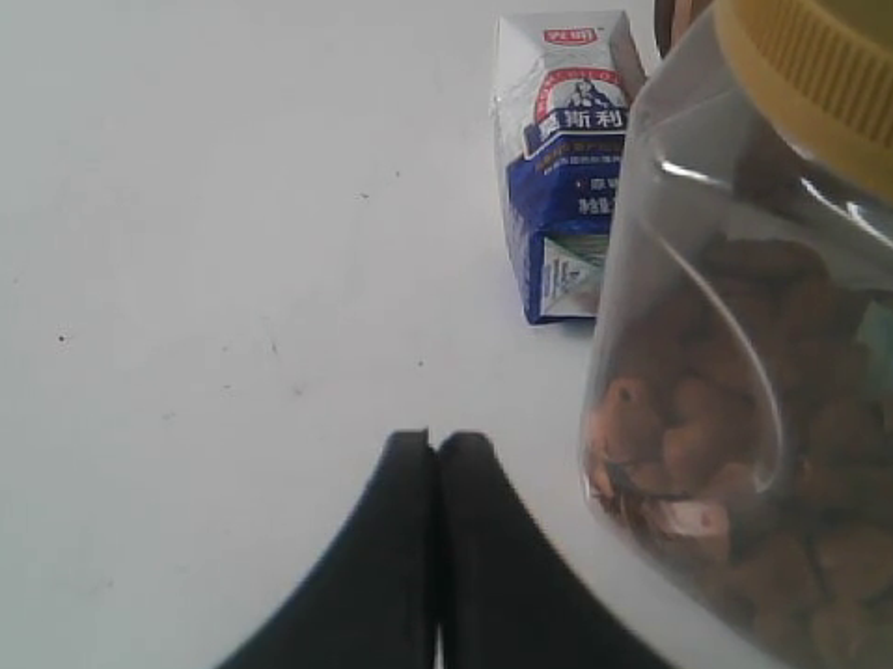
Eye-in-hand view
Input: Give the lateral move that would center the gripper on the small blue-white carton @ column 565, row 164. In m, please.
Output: 0.037 m to the right
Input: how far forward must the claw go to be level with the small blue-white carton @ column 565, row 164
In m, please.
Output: 0.144 m
